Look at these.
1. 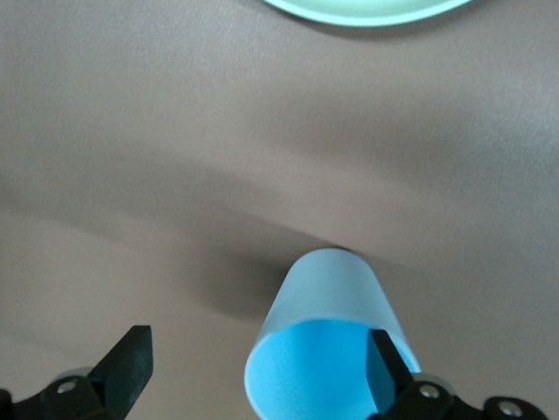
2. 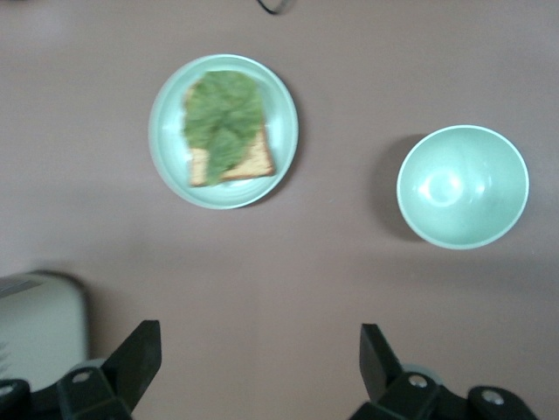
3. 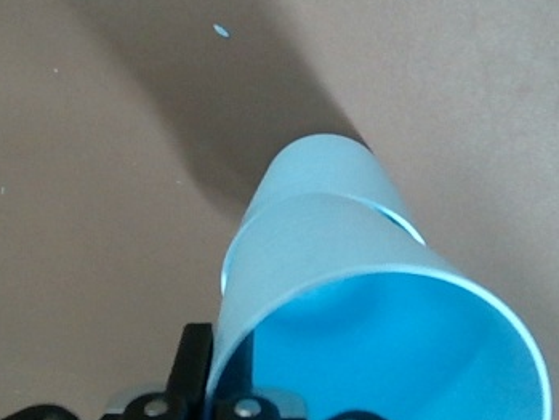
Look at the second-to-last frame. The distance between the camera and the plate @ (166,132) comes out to 18.2 in.
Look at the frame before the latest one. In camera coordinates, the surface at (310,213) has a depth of 17.9 in.
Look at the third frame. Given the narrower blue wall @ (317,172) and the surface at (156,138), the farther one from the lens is the surface at (156,138).
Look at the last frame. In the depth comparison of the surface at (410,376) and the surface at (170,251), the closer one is the surface at (410,376).
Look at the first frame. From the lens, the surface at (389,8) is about 6.4 in away.
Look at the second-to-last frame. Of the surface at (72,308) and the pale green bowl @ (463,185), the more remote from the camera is the surface at (72,308).
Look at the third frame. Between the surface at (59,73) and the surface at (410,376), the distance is 7.8 in.
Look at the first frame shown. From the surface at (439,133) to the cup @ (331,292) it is 4.1 in.
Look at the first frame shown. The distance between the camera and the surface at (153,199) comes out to 8.9 in.
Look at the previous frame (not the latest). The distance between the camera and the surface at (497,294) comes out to 16.6 in.
